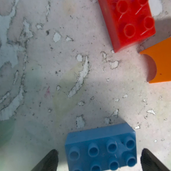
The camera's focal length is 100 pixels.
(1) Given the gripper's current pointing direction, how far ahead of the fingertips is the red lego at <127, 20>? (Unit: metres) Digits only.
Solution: 0.032
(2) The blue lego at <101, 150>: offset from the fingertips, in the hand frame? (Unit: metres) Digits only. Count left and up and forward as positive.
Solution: [-0.002, 0.008, -0.005]
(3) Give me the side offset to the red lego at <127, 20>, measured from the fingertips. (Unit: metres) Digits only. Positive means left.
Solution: -0.022
